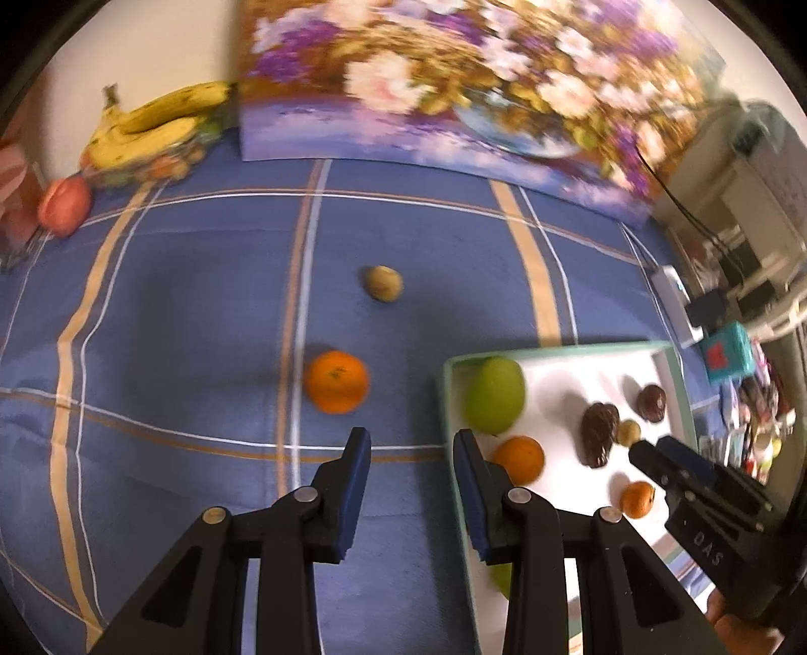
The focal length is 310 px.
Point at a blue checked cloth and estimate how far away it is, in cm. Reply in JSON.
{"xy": [201, 313], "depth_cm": 19.4}
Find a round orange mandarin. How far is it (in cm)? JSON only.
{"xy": [336, 381], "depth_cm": 17.3}
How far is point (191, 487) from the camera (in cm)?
15.2
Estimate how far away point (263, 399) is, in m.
0.18
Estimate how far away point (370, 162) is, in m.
0.29
